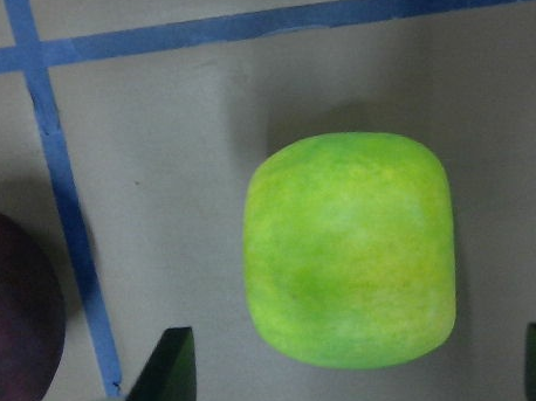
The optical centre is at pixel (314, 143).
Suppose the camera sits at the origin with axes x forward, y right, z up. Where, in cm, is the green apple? 15.8, 1.0, -3.1
